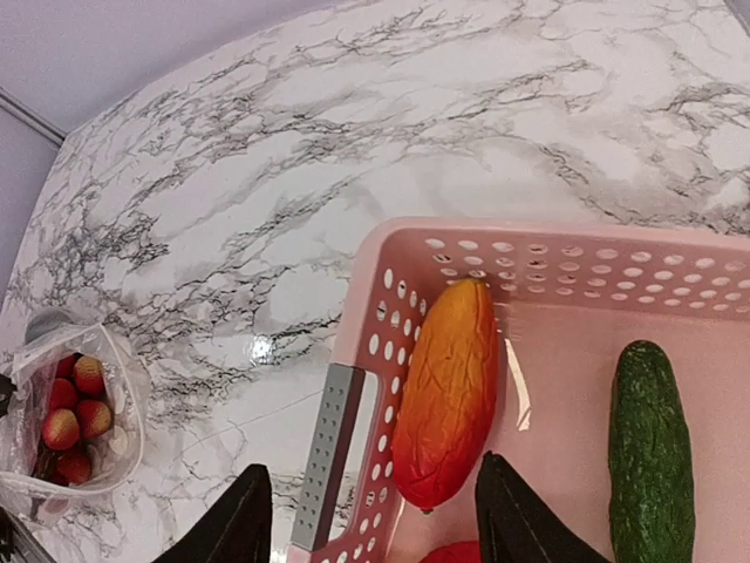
With respect to the orange-red fruit near (451, 393), the cucumber near (650, 452) is positioned to the right in the frame.
best vertical move in the frame to get closer to the cucumber near (650, 452): down
